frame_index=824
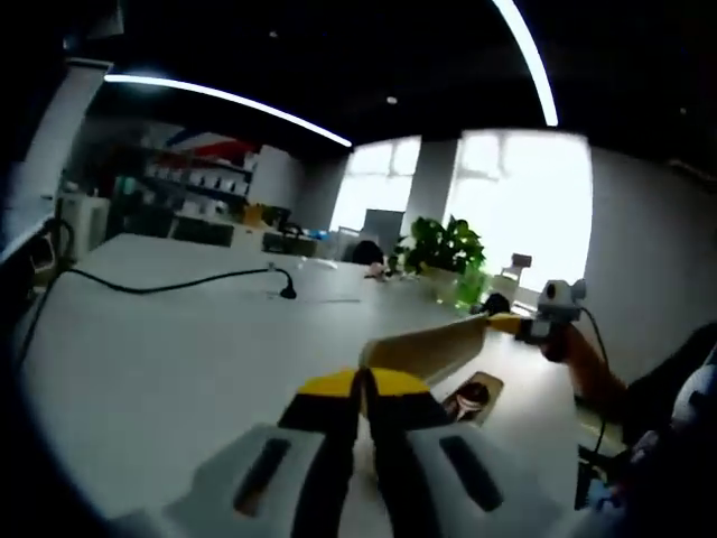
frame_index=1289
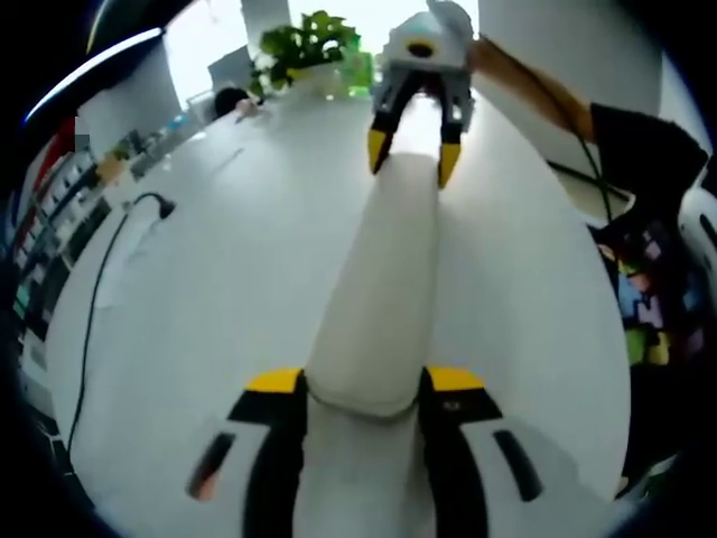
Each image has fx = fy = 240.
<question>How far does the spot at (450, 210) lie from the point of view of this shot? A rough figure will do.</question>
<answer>0.21 m</answer>
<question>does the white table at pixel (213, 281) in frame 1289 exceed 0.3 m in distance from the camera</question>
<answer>no</answer>
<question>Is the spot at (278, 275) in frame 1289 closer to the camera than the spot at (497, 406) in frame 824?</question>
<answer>yes</answer>
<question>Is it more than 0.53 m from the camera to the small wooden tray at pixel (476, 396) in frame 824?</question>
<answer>no</answer>
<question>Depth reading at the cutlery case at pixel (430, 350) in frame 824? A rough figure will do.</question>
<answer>0.17 m</answer>
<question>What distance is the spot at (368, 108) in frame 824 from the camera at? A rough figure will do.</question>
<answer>2.97 m</answer>
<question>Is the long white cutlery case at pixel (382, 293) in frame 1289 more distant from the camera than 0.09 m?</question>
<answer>yes</answer>
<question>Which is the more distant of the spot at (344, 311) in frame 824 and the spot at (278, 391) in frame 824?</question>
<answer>the spot at (344, 311) in frame 824</answer>
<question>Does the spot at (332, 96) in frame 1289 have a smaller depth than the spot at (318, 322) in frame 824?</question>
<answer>no</answer>
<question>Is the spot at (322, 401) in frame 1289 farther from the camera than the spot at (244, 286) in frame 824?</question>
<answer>no</answer>
